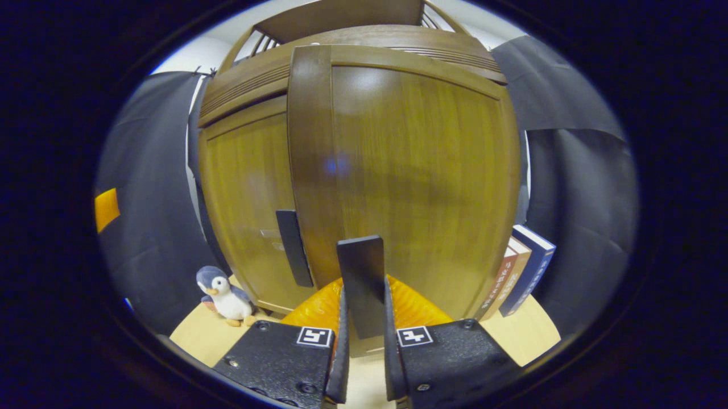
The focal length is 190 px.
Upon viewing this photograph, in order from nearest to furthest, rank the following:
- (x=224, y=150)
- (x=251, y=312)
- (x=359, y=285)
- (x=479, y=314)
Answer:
(x=359, y=285) < (x=224, y=150) < (x=479, y=314) < (x=251, y=312)

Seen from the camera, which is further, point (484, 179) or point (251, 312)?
point (251, 312)

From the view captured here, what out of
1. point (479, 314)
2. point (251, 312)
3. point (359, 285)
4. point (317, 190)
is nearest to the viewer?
point (359, 285)

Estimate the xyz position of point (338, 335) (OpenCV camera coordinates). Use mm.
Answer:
(-13, 70, 68)

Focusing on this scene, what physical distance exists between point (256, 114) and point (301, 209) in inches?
8.07

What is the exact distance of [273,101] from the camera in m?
0.196

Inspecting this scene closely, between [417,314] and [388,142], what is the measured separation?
158 mm

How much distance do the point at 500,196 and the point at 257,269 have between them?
443 millimetres

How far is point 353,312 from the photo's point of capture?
11.4 cm

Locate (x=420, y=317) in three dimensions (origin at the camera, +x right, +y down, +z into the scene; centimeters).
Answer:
(3.1, 6.9, 8.2)

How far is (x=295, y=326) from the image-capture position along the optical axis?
0.216 feet

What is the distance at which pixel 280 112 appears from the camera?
0.661 ft

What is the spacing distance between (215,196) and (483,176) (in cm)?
42.8

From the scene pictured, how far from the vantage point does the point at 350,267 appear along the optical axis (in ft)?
0.369

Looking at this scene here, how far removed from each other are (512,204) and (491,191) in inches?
2.07

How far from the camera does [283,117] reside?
204mm

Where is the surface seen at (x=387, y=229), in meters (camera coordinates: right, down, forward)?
(0.024, 0.025, 0.190)

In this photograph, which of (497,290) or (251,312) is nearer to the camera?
(497,290)

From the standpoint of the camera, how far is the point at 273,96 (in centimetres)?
19.6

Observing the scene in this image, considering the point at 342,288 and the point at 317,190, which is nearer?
the point at 342,288

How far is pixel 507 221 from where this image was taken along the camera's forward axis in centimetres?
20.4

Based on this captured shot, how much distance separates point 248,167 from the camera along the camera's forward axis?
23.2 cm

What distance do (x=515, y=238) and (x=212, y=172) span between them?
0.647 meters
